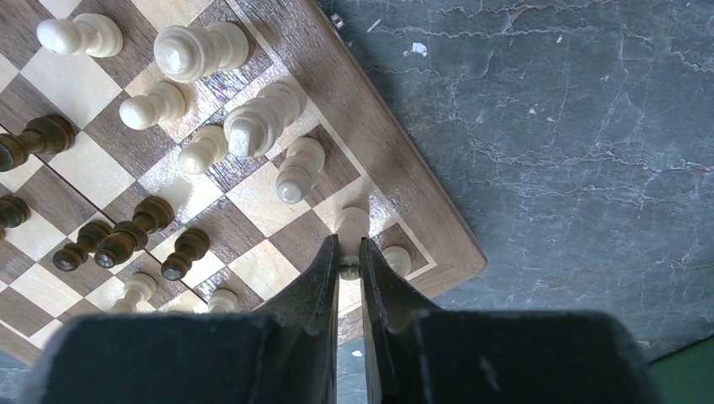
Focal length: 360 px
### Current distance from fingertips to the board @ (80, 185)?
A) 8.3 cm
B) 37.6 cm
C) 22.7 cm
D) 13.7 cm
D

### Sideways move to line up with the dark pawn @ (192, 243), please.
A) left 7.8 cm
B) right 7.8 cm
A

### Along the approach direction, how far is the dark pawn @ (192, 243) past the fingertips?
1.7 cm

